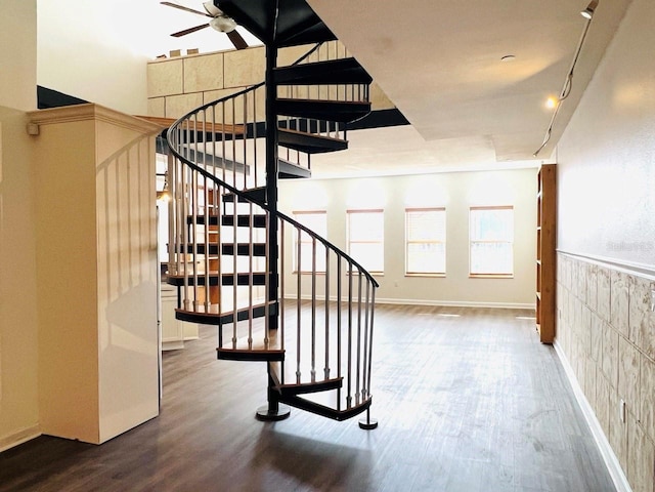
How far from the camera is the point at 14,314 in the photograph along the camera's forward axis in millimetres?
3150

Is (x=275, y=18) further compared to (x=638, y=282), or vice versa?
(x=275, y=18)

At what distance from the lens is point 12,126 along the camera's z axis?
3.16 meters

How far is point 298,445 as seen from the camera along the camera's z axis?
3090mm

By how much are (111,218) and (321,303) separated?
23.1 ft

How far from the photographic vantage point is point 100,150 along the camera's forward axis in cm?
314

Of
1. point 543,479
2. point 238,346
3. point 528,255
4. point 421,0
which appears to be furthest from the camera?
point 528,255

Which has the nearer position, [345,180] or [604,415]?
[604,415]

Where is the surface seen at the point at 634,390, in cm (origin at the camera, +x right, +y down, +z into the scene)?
(153, 72, 229)

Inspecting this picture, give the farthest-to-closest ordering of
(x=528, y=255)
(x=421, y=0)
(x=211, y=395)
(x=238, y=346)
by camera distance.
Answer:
(x=528, y=255), (x=211, y=395), (x=238, y=346), (x=421, y=0)

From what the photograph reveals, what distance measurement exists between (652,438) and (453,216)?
24.9ft

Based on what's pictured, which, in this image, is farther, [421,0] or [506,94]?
[506,94]

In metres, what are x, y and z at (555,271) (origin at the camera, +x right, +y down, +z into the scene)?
(2.90, 0.32, 5.86)

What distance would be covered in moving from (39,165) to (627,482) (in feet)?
13.5

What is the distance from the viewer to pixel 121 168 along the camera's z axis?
10.8 feet

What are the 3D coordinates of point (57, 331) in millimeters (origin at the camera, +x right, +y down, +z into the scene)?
(-1894, 600, 3229)

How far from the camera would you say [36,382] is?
3264 millimetres

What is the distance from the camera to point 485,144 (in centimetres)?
648

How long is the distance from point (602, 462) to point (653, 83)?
2205 mm

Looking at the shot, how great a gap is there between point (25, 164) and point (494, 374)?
4.48 m

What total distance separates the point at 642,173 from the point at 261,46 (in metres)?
5.22

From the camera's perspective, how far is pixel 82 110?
10.2ft

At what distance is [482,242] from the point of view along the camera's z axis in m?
9.23
